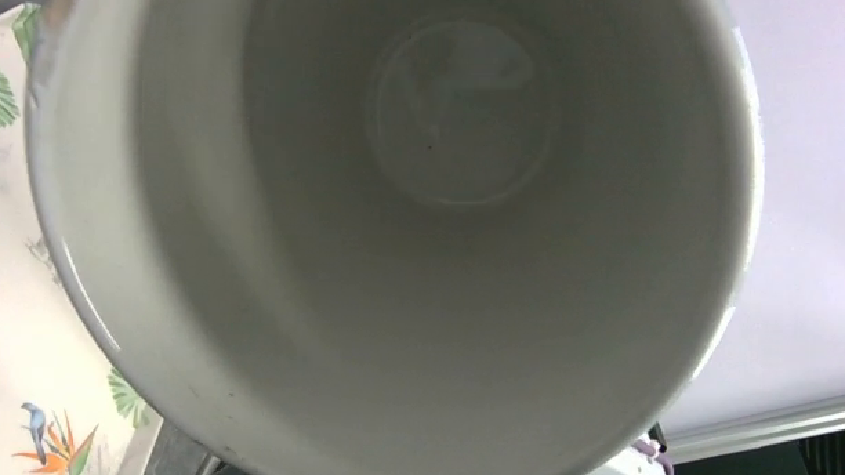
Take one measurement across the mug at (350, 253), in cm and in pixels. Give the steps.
Real span ≈ 8.2 cm
Opposite edges: (51, 253), (749, 253)
Apparent span = 749 − 51 = 698 px
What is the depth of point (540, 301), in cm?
10.5
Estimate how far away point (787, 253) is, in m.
0.704
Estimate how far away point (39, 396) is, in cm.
42.6
